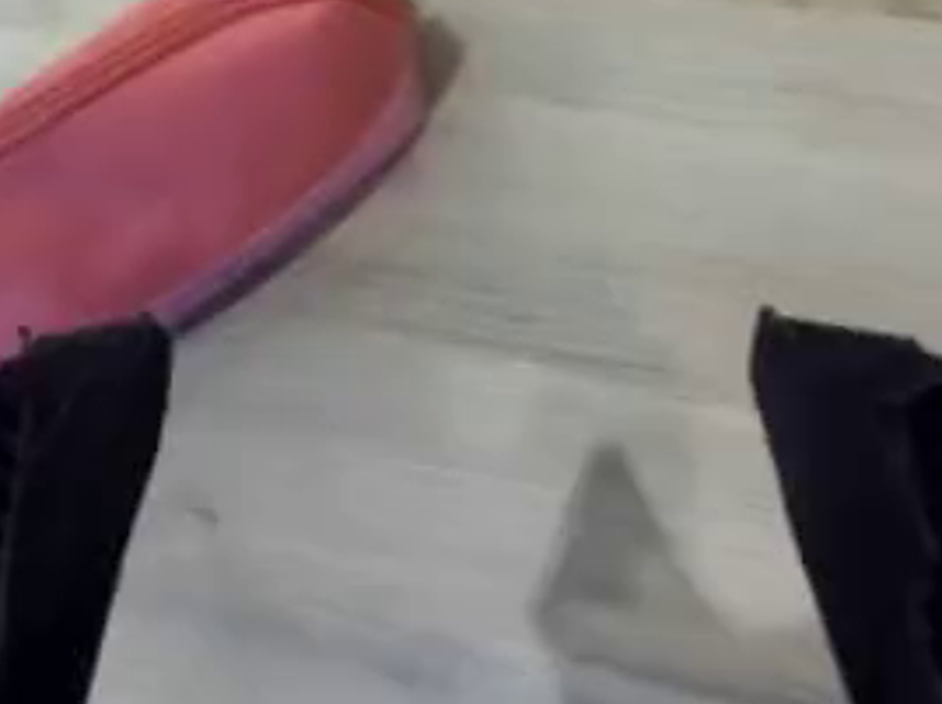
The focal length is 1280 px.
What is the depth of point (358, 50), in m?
0.41
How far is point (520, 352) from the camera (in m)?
0.43
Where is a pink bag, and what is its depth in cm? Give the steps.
Location: (169, 162)
Endpoints: (42, 71), (237, 288)
Size in pixels = √((237 - 42)² + (288 - 71)²) = 292 px
True size ≈ 9.9 cm
Distance = focal length · true size / size in pixels = 1280 · 9.9 / 292 = 43.4 cm
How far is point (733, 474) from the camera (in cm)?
40.3
